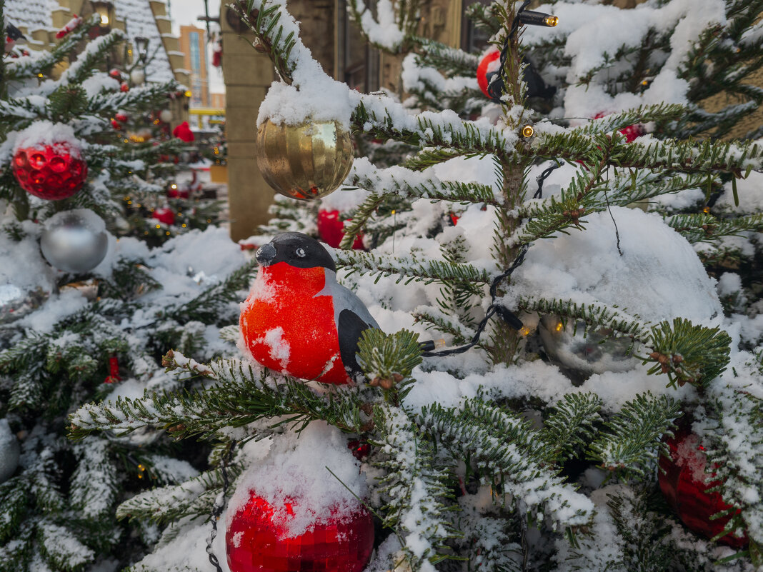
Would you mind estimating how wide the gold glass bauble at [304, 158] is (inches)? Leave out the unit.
3.4
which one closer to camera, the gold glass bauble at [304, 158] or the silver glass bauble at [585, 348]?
gold glass bauble
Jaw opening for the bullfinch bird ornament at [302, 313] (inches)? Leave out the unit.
4.7
